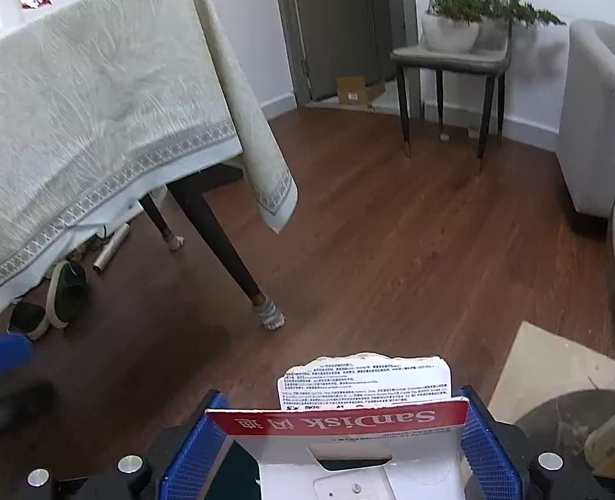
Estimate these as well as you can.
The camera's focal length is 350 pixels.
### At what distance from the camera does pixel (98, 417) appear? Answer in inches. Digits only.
26.2

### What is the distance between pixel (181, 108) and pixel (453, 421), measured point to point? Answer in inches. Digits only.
17.3

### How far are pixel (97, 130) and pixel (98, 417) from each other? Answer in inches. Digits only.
26.3

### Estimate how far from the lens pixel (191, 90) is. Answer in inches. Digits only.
15.7

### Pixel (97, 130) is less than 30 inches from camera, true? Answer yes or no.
Yes.

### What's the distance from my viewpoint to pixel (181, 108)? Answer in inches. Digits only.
15.8

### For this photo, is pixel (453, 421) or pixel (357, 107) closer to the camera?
pixel (453, 421)

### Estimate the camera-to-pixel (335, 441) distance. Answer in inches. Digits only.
3.8

